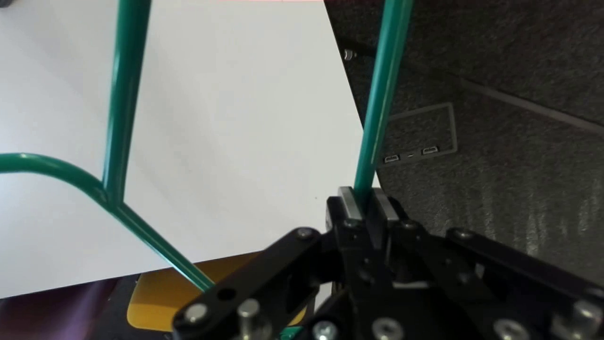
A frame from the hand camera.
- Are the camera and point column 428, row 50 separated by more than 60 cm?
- yes
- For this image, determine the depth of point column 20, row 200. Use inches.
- Maybe 25.2 in.
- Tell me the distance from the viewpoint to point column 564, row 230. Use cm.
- Somewhere near 138.6 cm.
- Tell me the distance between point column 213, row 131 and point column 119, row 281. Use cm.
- It comes to 74.6 cm.
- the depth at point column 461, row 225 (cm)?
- I'd say 144.5 cm.
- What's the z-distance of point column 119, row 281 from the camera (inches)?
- The depth is 38.4 in.
